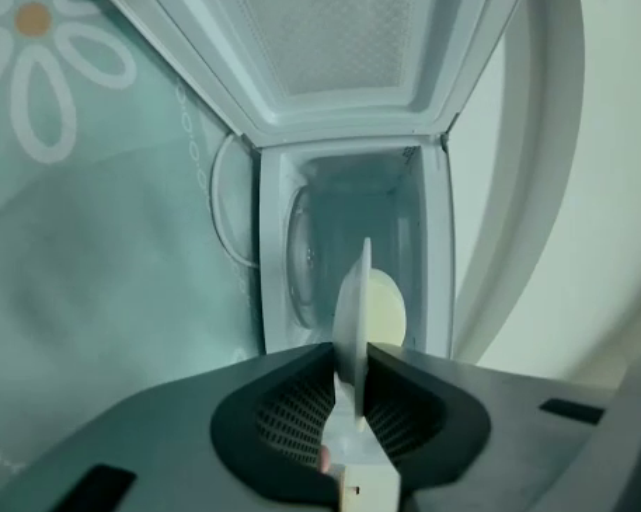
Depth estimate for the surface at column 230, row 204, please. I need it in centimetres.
About 23.6 centimetres.
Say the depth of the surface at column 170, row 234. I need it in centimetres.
About 15.7 centimetres.
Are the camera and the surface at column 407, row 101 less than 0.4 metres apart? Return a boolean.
True
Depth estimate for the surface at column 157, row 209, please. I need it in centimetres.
About 14.4 centimetres.
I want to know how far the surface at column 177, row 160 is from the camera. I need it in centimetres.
About 15.6 centimetres.
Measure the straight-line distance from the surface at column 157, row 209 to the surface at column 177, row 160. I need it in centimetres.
About 4.7 centimetres.
